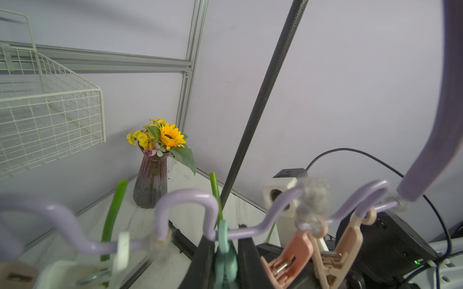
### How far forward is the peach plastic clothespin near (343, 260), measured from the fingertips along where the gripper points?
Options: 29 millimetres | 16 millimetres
16 millimetres

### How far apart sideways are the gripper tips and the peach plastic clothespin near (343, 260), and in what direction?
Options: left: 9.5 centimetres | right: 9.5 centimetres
right: 9.5 centimetres

